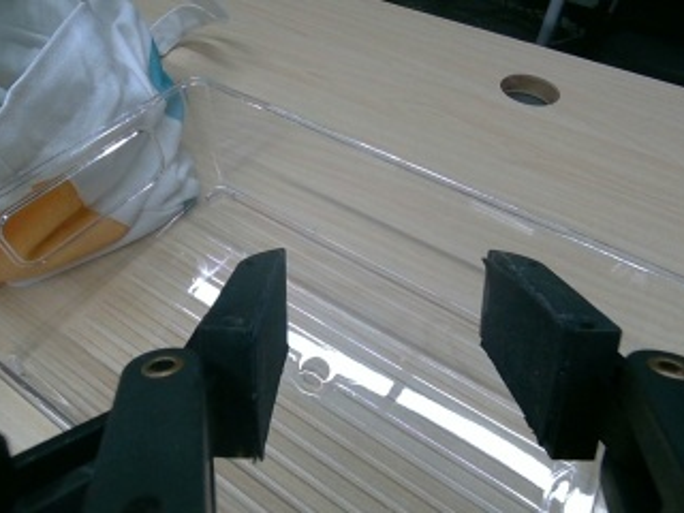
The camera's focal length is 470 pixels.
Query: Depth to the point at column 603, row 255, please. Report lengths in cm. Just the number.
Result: 27.3
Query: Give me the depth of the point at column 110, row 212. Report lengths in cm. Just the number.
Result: 24.8
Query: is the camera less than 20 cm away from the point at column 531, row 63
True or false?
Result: false
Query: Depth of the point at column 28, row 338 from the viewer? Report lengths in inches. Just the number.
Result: 9.0
